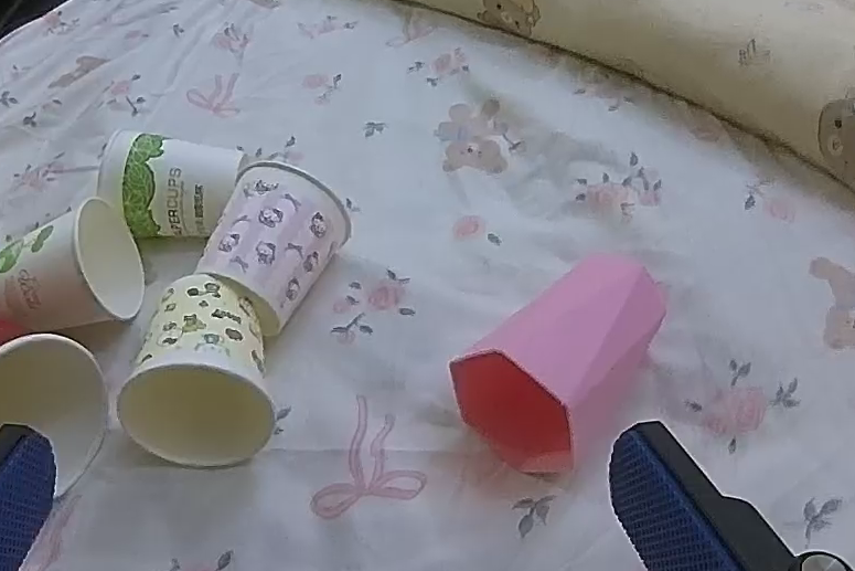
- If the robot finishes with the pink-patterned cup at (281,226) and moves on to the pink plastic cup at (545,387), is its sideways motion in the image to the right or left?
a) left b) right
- b
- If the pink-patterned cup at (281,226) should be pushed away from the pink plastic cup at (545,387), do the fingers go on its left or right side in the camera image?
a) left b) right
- b
